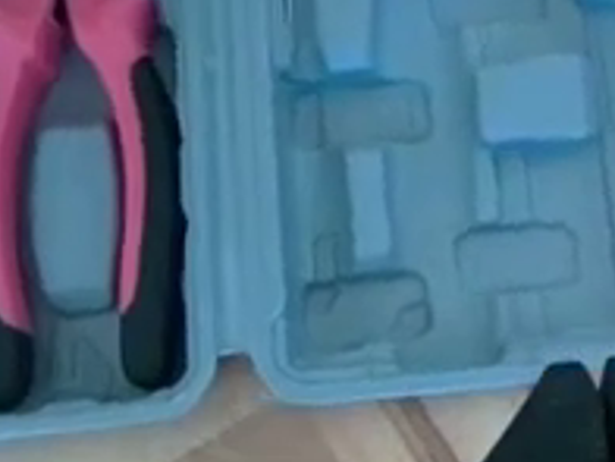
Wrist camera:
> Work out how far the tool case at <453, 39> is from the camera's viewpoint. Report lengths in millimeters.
Approximately 277 mm.
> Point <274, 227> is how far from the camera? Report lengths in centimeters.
It's about 25.7 cm away.
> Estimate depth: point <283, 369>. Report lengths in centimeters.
About 24.8 cm from the camera.
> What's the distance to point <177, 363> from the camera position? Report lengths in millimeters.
About 256 mm from the camera.
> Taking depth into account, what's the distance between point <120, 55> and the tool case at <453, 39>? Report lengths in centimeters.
It's about 8.6 cm.
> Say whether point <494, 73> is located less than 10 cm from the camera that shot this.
nope
